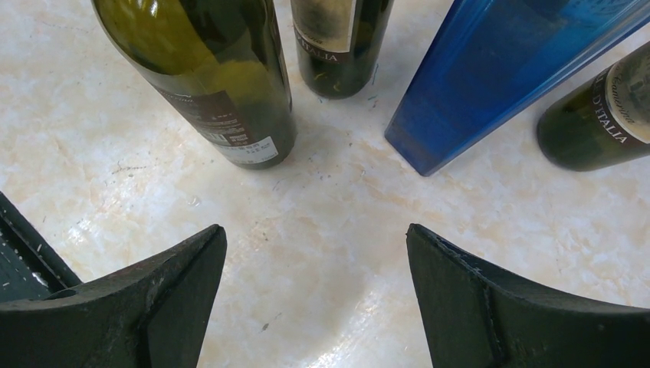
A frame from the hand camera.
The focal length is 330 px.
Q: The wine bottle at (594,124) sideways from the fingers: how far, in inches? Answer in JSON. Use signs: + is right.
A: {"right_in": 8.4}
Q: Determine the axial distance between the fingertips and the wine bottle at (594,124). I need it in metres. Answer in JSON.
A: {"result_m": 0.119}
